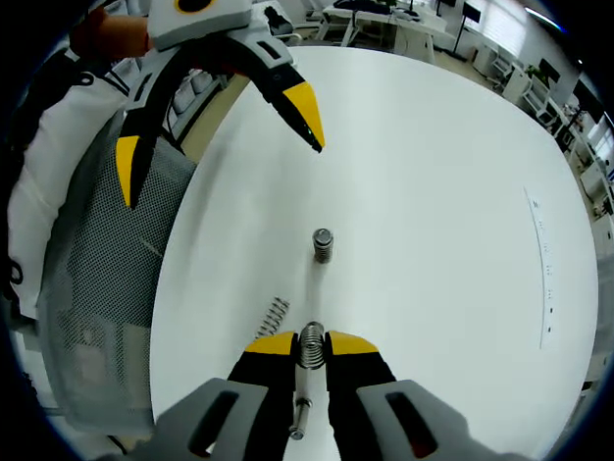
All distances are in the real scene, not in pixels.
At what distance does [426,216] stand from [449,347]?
154 millimetres

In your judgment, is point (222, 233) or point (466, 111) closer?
point (222, 233)

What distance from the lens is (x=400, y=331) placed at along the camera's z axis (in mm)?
170

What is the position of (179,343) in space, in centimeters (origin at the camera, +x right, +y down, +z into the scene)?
(-14.9, 12.9, 17.8)

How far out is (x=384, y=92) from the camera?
0.313 meters

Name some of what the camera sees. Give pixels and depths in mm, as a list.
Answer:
- pin shaft [299,410]: 142 mm

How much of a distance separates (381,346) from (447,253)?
0.127 meters

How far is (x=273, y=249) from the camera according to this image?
0.697 ft

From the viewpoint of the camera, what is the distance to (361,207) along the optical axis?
223 millimetres

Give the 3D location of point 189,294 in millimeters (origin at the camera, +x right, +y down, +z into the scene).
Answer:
(-134, 72, 200)

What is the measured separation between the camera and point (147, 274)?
227 millimetres

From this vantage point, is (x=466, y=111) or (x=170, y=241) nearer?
(x=170, y=241)

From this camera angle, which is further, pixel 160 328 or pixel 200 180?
pixel 200 180

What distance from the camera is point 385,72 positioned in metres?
0.353

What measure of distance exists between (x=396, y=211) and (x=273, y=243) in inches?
5.58

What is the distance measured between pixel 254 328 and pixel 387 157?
25.9 centimetres

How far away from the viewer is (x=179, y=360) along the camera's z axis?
170mm

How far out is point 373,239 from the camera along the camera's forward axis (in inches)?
8.19
